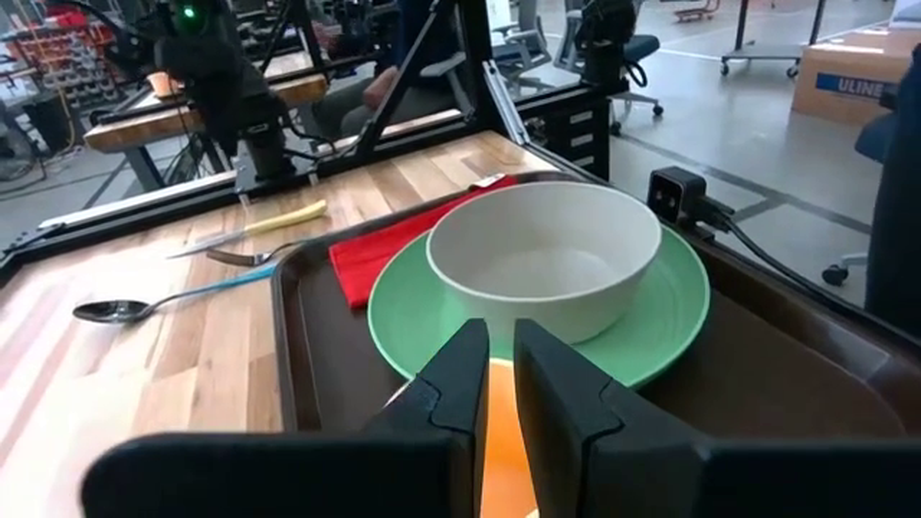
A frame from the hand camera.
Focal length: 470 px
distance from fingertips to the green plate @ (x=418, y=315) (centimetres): 28.3
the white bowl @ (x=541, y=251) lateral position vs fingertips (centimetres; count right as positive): +6.1
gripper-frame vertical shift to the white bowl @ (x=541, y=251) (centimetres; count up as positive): -8.2
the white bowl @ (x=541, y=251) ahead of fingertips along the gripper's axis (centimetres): 31.4
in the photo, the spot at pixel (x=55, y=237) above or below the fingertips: above
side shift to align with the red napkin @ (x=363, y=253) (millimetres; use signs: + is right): -119
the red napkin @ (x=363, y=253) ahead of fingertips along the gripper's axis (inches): 14.9
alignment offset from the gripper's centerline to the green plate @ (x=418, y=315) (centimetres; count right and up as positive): -4.9, -11.8
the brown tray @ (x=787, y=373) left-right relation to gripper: right
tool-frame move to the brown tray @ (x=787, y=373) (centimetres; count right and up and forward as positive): +19.8, -11.3, +15.9
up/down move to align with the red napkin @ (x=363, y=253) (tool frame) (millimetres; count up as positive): -107
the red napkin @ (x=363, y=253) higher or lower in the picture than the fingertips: higher
